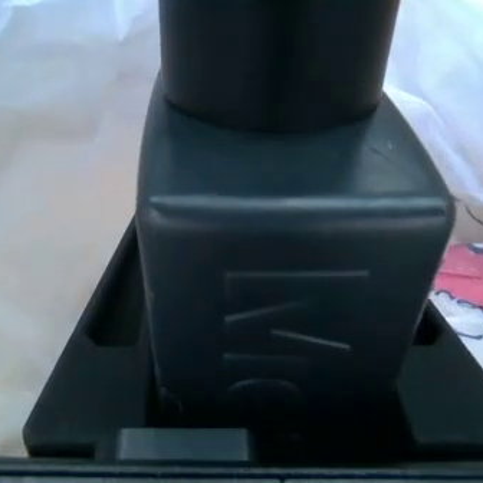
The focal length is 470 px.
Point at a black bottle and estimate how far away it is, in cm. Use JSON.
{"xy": [296, 212], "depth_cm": 5.2}
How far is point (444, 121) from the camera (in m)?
0.182
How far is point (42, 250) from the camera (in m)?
0.150
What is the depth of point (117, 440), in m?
0.062
